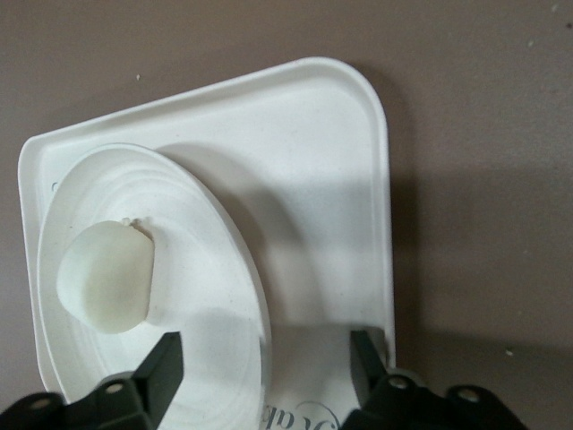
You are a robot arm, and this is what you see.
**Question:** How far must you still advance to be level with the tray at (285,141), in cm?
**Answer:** About 0.5 centimeters.

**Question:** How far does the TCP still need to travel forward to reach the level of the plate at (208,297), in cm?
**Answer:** About 3.1 centimeters.

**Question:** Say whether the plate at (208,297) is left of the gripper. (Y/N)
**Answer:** Y.

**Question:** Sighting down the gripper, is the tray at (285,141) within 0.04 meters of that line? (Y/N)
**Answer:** N.

